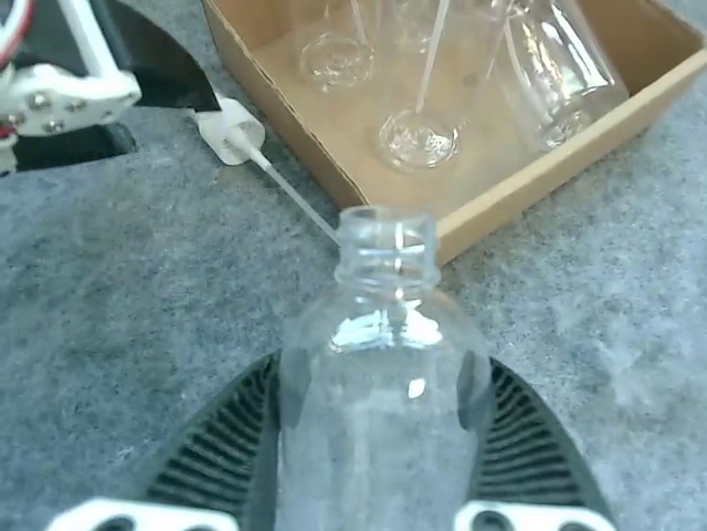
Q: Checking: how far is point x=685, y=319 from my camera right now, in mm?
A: 192 mm
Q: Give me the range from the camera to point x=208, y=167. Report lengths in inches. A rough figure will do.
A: 9 in
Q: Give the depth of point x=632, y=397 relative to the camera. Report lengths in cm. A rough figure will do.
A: 18 cm
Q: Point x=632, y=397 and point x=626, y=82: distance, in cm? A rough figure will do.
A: 14 cm
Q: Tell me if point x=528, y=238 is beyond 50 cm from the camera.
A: nope
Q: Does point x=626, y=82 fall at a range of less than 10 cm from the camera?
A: nope
